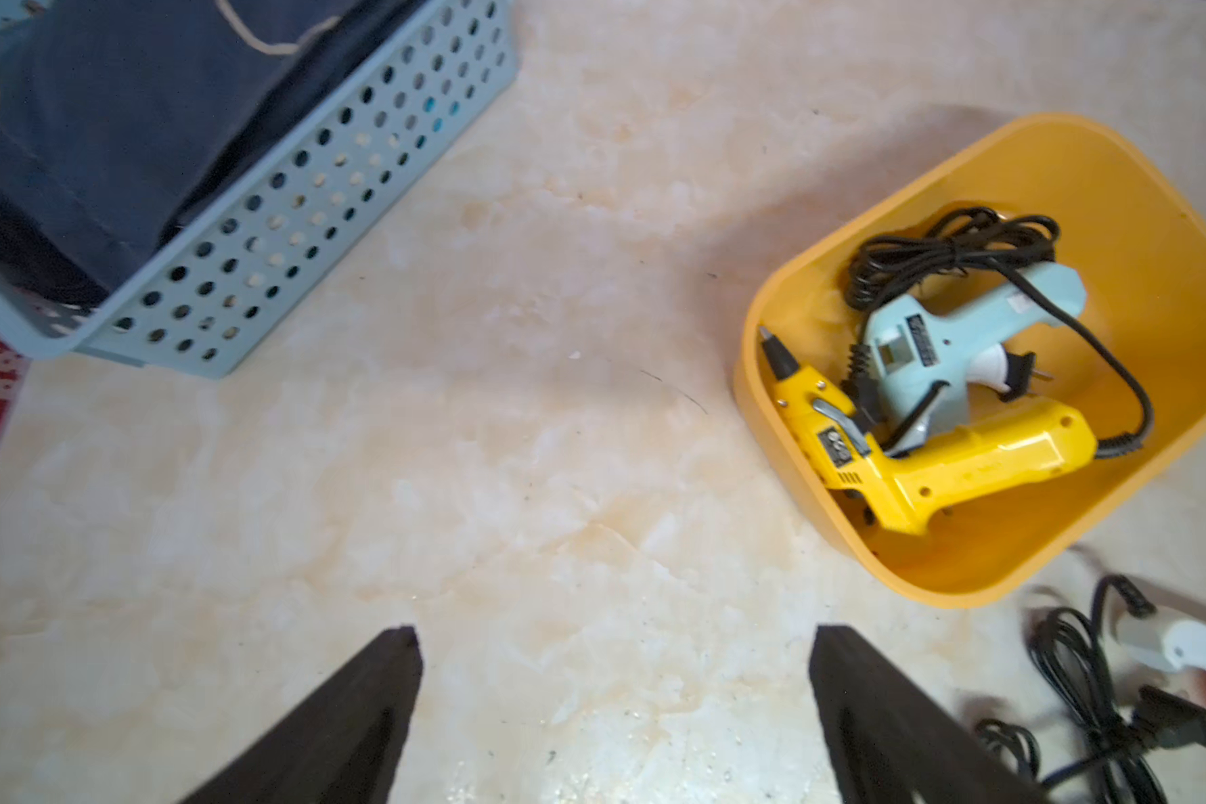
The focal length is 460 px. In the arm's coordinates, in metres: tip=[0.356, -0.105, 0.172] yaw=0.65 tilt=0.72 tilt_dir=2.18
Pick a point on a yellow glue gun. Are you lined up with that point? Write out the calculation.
Yellow glue gun: pixel (1029, 444)
Spot straight below the gripper: (604, 567)
Offset right in the image: about 0.191 m
Offset up in the image: about 0.055 m
Image right, in the arm's axes = (cos(yaw), sin(yaw)) = (cos(0.65), sin(0.65)) = (0.796, 0.605)
Image up, in the arm's axes = (-sin(yaw), cos(yaw)) = (-0.605, 0.796)
Move = offset right * image right + offset up * image up = 0.191 * (0.796, 0.605) + 0.055 * (-0.605, 0.796) = (0.119, 0.159) m
Goal = tip + move = (0.356, -0.105) + (0.119, 0.159) = (0.475, 0.054) m
Distance to move = sqrt(0.119^2 + 0.159^2) = 0.199 m
Lined up (within 0.02 m)? 0.199 >= 0.02, so no
